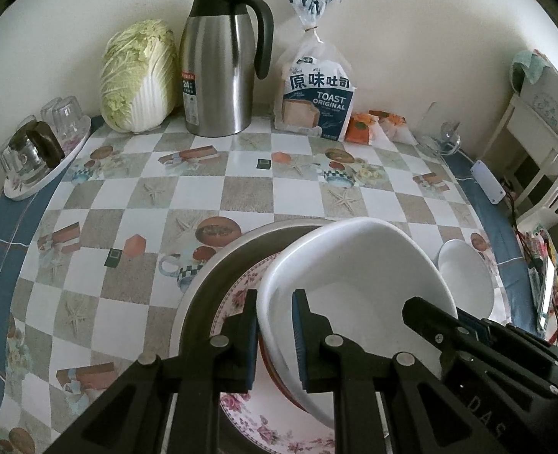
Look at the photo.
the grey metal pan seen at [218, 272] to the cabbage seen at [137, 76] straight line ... 32.9 centimeters
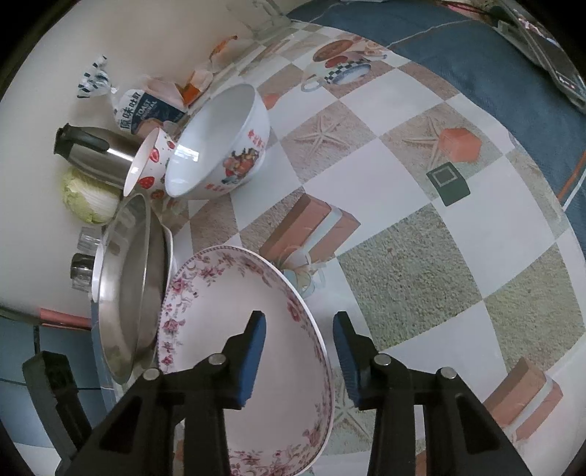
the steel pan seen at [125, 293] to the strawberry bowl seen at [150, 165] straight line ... 18.4 centimeters
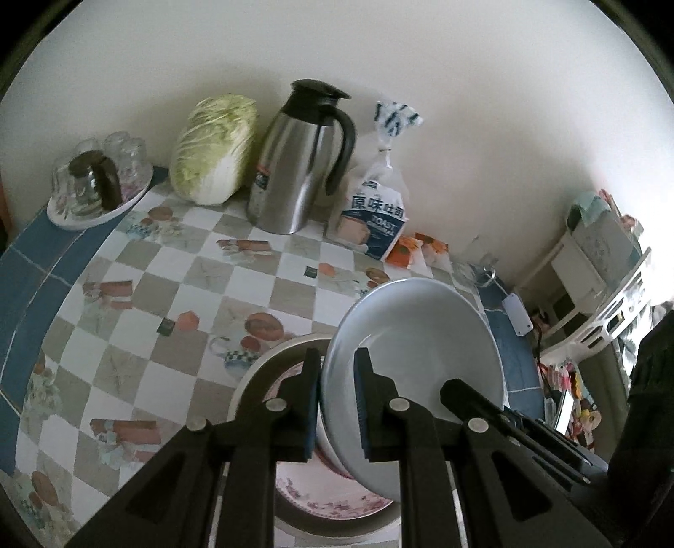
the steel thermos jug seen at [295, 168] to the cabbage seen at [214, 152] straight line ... 13.8 centimeters
